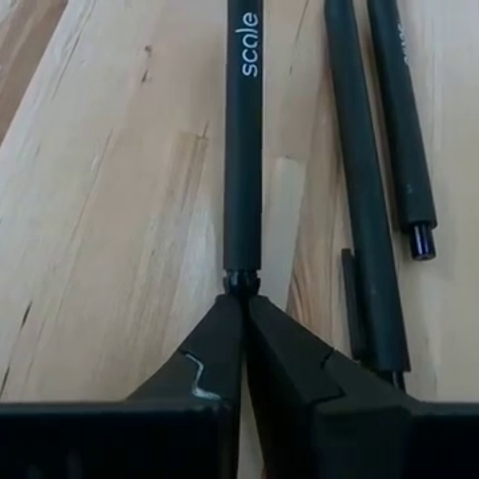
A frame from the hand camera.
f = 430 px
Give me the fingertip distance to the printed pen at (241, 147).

~2 in.

